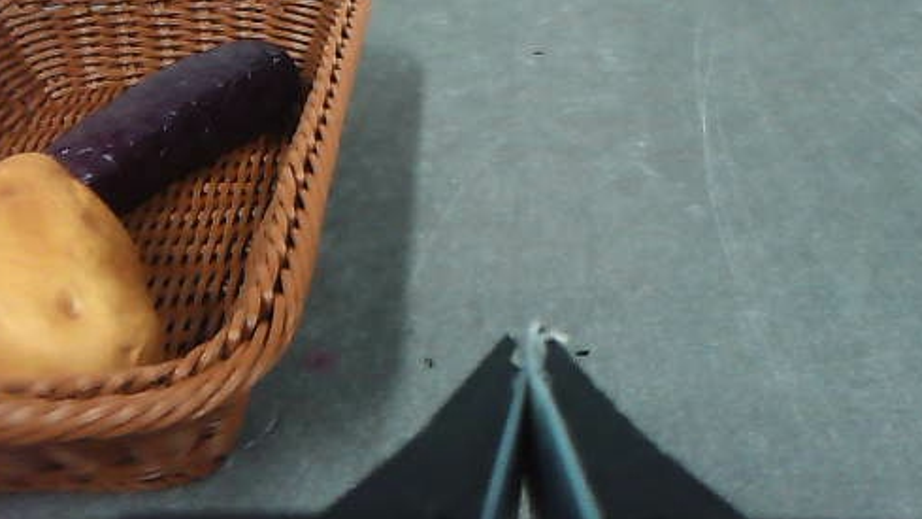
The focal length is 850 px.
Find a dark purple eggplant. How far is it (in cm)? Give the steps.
Pixel: (230, 93)
Edge pixels: (153, 73), (198, 166)
Apparent span = √((198 - 153)² + (166 - 73)²) = 103 px
Physical span ≈ 4.1 cm
Depth = focal length · physical span / apparent span = 850 · 4.1 / 103 = 33.8 cm
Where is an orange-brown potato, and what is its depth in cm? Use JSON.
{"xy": [34, 276], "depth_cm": 22.5}
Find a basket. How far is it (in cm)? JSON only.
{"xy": [29, 46], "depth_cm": 39.9}
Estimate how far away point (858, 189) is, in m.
0.381
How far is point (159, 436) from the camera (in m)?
0.215
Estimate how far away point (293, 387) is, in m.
0.280
